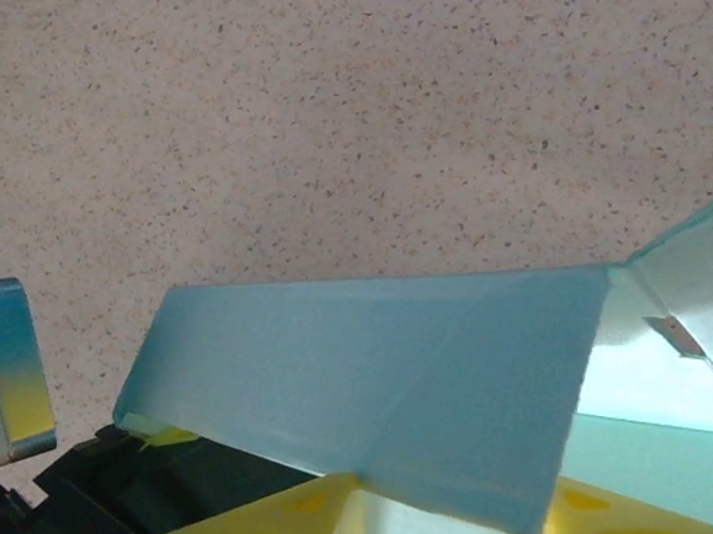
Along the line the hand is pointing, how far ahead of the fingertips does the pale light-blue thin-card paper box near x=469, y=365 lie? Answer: 7 millimetres
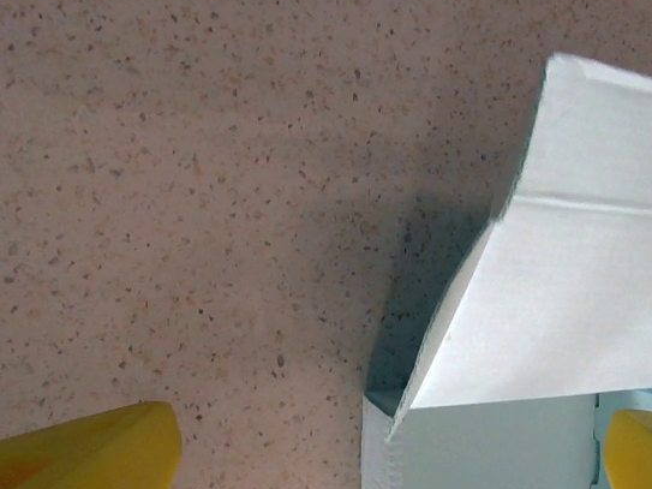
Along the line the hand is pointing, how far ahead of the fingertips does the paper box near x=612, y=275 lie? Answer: 83 millimetres
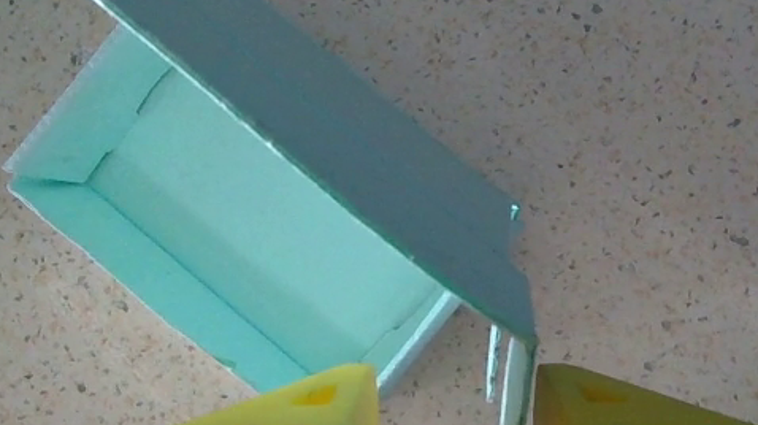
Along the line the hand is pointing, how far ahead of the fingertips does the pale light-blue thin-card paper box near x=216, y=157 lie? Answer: 162 millimetres
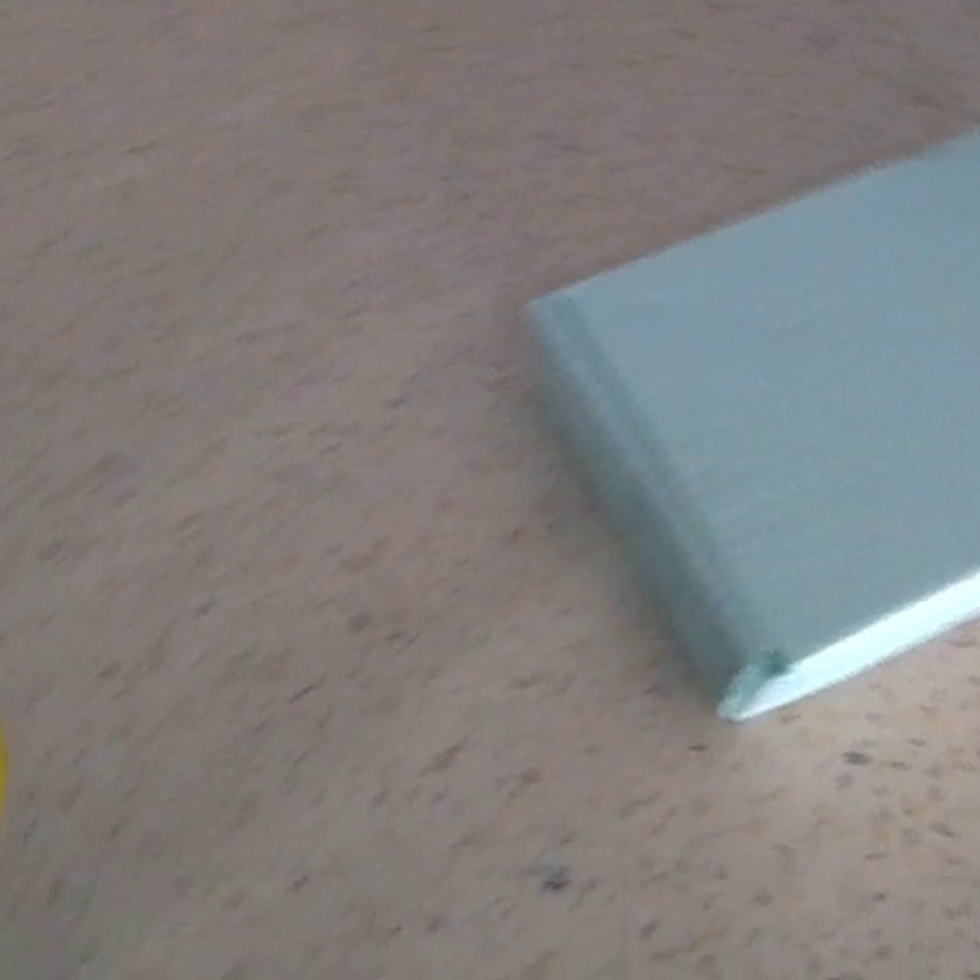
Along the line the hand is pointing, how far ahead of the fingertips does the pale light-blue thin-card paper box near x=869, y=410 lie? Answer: 131 millimetres
